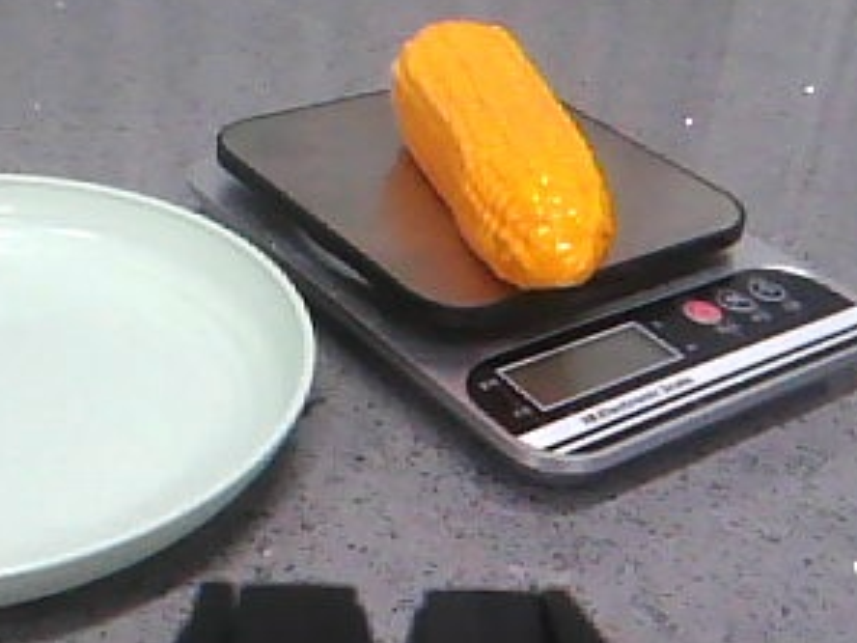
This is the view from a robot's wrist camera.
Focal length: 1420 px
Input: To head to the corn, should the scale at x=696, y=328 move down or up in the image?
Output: up
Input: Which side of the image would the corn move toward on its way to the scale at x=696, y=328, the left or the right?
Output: right
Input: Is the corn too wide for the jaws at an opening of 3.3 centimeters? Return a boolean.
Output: true
